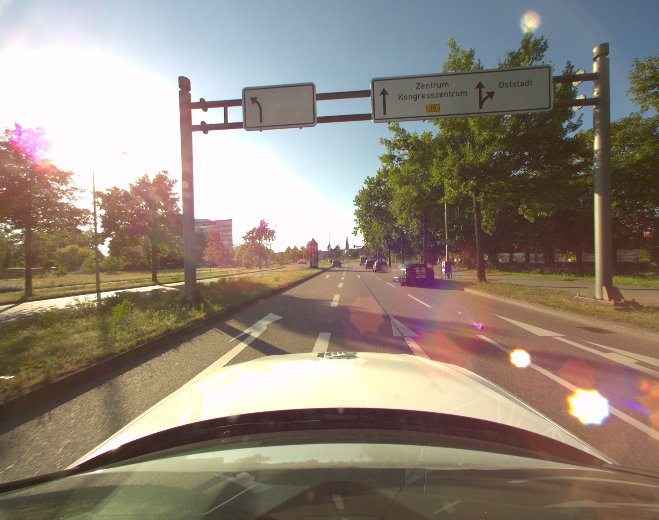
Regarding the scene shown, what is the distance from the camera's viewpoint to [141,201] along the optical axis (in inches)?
867

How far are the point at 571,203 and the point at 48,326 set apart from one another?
18045 millimetres

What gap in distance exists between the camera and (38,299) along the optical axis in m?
13.9

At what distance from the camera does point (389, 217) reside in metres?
29.1

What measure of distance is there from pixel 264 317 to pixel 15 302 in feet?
52.5

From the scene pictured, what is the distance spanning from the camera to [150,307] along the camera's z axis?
7.27m

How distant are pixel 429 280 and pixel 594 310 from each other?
705 centimetres

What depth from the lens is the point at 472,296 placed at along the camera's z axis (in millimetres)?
9991

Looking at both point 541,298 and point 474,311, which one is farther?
point 541,298

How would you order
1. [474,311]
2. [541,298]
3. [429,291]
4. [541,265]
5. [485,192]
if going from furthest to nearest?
1. [541,265]
2. [485,192]
3. [429,291]
4. [541,298]
5. [474,311]

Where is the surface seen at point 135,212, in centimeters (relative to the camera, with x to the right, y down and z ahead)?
(-1841, -421, 2289)

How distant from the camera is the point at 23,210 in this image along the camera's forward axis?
44.8 feet

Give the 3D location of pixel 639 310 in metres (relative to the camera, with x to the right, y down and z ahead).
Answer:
(7.86, 1.32, 6.36)

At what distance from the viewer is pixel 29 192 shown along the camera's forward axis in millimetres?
14575

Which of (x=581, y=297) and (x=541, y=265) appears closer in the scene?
(x=581, y=297)

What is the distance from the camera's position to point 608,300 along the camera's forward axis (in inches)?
267

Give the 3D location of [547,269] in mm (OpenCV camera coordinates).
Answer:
(15698, 794, 18118)

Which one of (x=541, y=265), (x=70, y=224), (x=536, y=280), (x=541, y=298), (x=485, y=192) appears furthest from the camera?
(x=541, y=265)

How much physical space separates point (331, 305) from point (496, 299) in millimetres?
6251

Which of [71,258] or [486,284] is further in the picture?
[71,258]

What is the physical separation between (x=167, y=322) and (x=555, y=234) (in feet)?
67.8

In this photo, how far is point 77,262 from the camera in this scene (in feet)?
236

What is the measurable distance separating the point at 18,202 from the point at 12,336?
47.9ft
